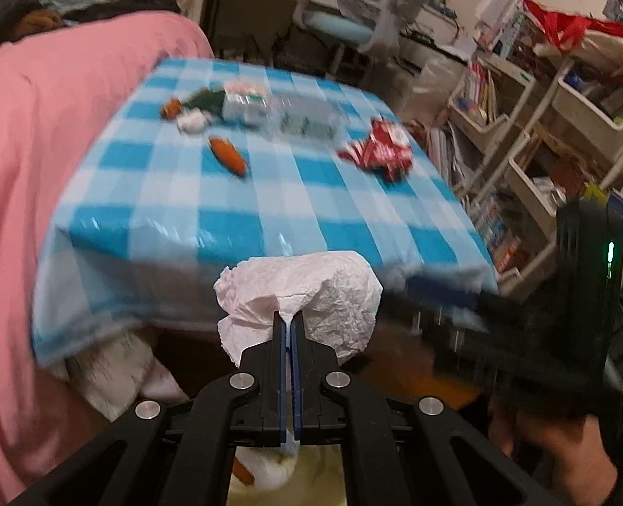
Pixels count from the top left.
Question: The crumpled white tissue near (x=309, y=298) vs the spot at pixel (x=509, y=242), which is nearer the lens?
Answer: crumpled white tissue near (x=309, y=298)

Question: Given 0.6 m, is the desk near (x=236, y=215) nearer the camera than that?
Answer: yes

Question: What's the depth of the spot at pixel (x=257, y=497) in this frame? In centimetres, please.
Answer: 40.3

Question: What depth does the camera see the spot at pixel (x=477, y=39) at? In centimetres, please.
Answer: 76.1

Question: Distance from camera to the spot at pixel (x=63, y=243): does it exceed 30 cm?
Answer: no

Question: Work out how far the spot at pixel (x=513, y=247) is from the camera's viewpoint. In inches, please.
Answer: 32.4

